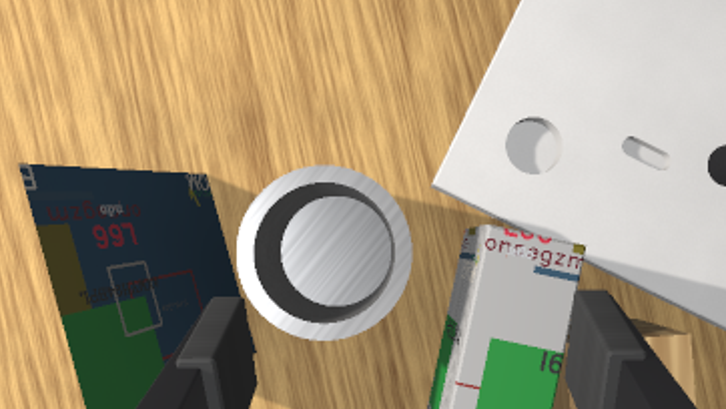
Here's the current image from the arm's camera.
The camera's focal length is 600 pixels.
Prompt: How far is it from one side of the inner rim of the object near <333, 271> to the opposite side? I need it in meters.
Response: 0.038 m

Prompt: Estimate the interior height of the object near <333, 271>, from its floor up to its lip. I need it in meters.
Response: 0.043 m

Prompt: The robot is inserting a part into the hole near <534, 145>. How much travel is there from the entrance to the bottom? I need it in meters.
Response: 0.007 m

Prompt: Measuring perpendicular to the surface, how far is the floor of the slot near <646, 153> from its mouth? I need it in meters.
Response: 0.004 m

